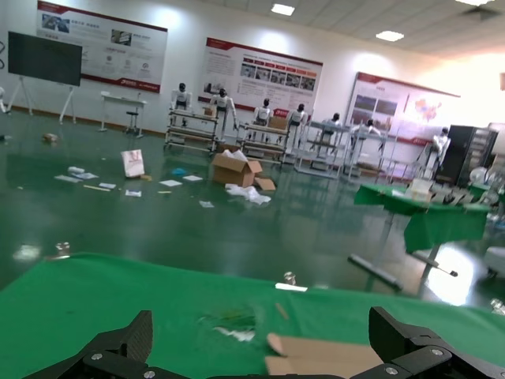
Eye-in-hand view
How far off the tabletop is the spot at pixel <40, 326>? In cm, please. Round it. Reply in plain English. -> It's 0 cm up.
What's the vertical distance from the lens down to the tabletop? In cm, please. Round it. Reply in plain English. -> The camera is at 40 cm.
